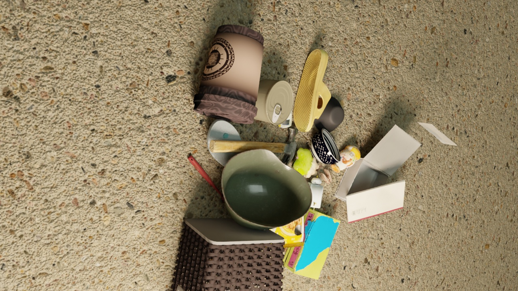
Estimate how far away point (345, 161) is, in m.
1.254
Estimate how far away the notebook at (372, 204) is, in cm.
130.8
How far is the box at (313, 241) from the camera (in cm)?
126.4
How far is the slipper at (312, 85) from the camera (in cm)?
116.1
